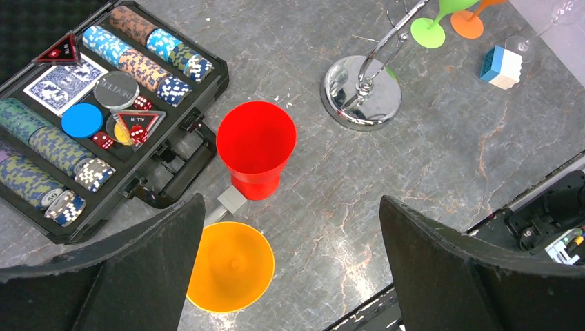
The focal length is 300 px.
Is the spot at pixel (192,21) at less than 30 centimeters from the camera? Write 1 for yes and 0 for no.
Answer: 0
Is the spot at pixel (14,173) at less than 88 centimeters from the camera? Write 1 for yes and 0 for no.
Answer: 1
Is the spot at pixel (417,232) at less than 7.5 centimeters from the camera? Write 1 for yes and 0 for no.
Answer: 0
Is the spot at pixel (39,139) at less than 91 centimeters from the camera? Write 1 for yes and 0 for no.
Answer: 1
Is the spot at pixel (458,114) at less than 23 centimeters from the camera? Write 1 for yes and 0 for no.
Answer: 0
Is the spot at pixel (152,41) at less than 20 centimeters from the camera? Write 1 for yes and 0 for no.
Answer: 0
